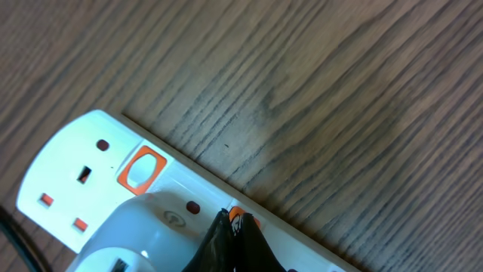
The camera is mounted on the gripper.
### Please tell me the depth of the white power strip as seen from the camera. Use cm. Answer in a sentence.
From where the picture was taken, the white power strip is about 12.3cm away.

